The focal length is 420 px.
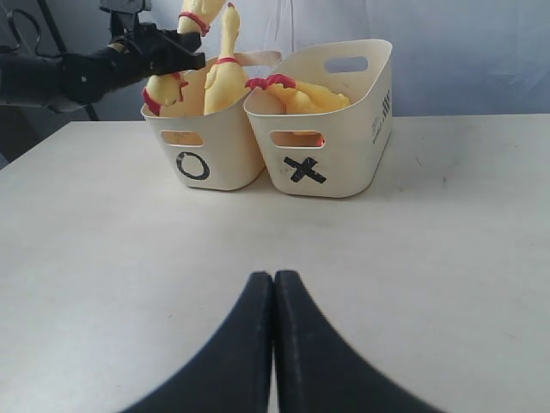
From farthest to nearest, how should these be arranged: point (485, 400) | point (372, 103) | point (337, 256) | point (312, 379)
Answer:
point (372, 103) > point (337, 256) > point (485, 400) > point (312, 379)

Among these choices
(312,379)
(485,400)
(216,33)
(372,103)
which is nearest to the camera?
(312,379)

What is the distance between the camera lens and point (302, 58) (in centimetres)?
72.1

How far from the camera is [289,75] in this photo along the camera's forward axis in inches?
27.64

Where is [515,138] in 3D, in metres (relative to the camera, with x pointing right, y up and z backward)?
(0.352, 0.072, -0.623)

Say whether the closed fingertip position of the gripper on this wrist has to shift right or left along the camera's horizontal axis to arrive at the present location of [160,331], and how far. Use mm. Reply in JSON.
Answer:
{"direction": "left", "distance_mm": 130}

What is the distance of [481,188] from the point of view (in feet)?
1.817

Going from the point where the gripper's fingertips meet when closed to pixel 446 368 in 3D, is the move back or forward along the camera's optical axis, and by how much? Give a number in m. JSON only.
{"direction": "forward", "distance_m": 0.259}

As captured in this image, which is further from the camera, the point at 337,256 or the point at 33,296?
the point at 33,296

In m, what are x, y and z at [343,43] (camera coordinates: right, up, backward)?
(0.115, 0.240, -0.703)

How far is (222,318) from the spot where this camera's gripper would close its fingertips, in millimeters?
385

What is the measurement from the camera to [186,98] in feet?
2.505

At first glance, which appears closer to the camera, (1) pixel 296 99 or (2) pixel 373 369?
(2) pixel 373 369

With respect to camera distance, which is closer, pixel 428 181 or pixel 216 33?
pixel 428 181

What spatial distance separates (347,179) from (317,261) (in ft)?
0.417

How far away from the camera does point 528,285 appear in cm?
42.5

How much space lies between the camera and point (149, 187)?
76.7cm

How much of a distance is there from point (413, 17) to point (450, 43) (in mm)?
82

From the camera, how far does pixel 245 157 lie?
64.8 centimetres

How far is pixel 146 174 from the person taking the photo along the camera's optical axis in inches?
31.88

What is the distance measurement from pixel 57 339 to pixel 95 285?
0.084m

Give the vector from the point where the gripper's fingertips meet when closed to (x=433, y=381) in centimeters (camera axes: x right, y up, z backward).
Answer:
(14.0, -13.6, -25.3)

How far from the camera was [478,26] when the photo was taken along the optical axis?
73.4 centimetres

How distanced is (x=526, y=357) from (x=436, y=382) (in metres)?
0.081

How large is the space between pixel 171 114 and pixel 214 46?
1.236 ft

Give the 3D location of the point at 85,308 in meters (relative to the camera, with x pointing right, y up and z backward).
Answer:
(-0.244, -0.155, -0.553)

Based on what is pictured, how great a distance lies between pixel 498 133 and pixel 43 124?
193.2cm
